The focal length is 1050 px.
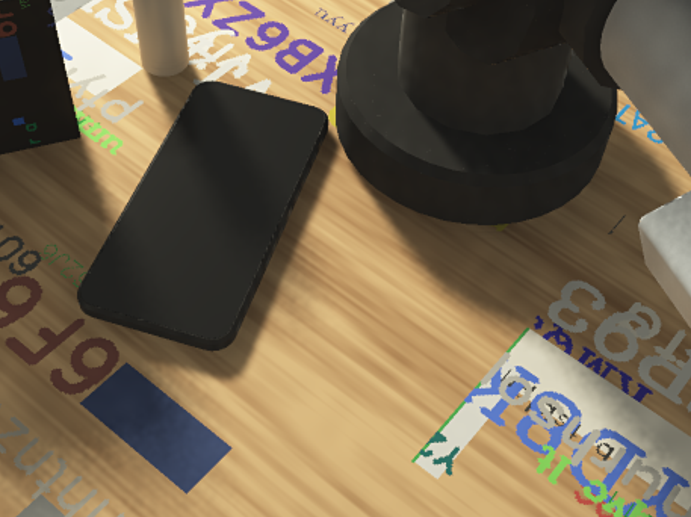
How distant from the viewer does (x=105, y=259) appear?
1.501 feet

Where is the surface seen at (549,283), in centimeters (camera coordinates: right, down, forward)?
(9.2, 1.1, 47.1)

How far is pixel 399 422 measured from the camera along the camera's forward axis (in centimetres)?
42.6

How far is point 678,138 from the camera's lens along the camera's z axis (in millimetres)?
338

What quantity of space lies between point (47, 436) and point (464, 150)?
214 mm

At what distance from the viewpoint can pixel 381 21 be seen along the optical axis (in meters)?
0.52

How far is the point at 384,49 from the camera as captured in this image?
50.7cm

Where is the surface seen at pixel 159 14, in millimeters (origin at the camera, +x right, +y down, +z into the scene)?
(-89, -117, 503)

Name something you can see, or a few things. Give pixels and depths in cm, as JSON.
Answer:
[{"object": "phone", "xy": [206, 216], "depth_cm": 47.4}]

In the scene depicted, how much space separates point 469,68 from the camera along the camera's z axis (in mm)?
447

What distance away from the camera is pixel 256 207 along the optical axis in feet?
1.57

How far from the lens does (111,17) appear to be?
562mm
